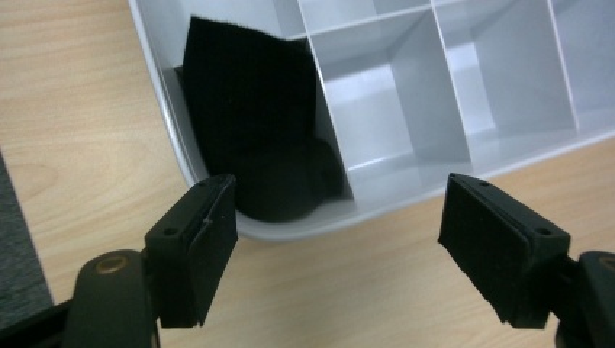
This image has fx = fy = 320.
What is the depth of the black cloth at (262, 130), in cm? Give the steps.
Physical span ≈ 8.2 cm
Opposite edges: (236, 26), (284, 219)
Apparent span = √((284 - 236)² + (219 - 26)²) = 199 px
Distance from the camera = focal length × physical span / apparent span = 320 × 8.2 / 199 = 13.2 cm
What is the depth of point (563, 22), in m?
0.206
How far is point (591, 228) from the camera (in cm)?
23.0
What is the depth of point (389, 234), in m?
0.204
